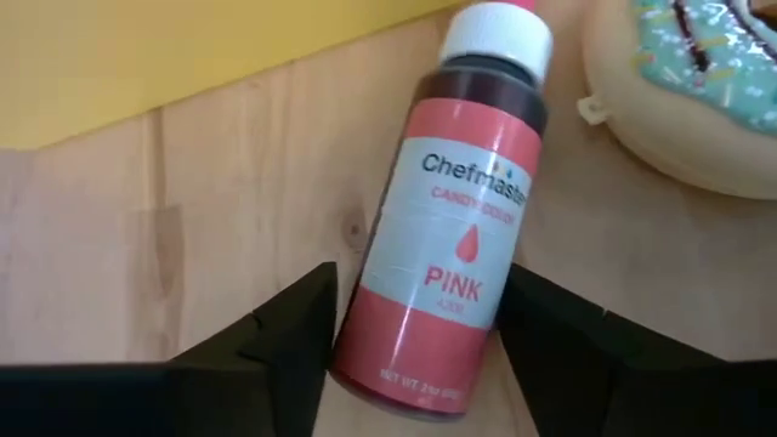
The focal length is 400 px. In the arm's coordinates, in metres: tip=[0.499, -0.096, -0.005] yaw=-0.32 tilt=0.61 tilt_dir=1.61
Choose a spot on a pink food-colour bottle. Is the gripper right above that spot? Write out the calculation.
Pink food-colour bottle: at (443, 237)
Where the gripper would land: (424, 281)
Offset right in the image ≈ 0.008 m
Offset up in the image ≈ 0.007 m
Image right, in the arm's axes = (cos(yaw), sin(yaw)) = (cos(-0.32), sin(-0.32)) = (0.949, -0.315)
Image up, in the arm's axes = (-sin(yaw), cos(yaw)) = (0.315, 0.949)
Move = offset right * image right + offset up * image up = 0.008 * (0.949, -0.315) + 0.007 * (0.315, 0.949) = (0.010, 0.004) m
Target = tip + move = (0.499, -0.096) + (0.010, 0.004) = (0.509, -0.092) m
Distance to move = sqrt(0.010^2 + 0.004^2) = 0.011 m
Lined up (within 0.02 m)? 0.011 < 0.02, so yes
